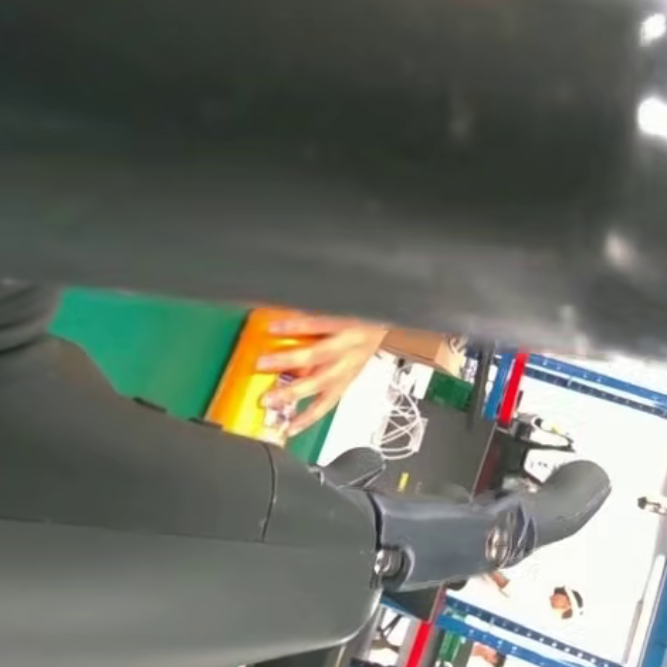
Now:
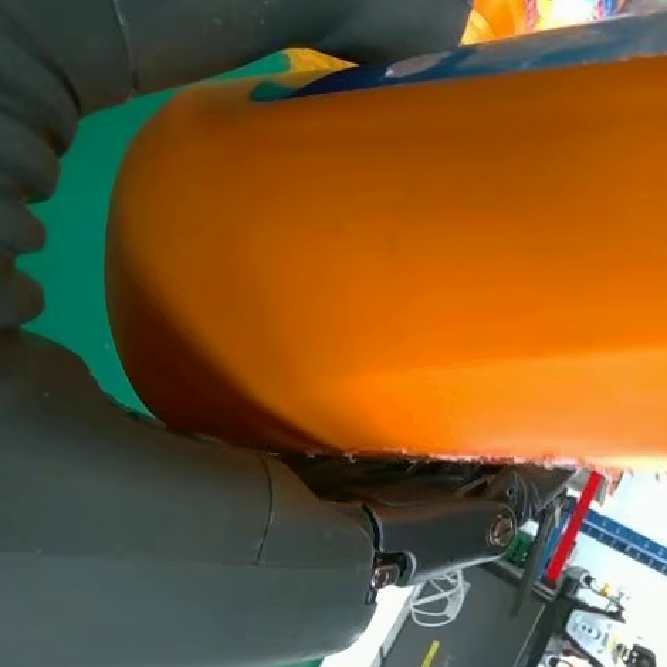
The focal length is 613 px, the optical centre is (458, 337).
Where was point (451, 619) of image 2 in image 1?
[415, 451]
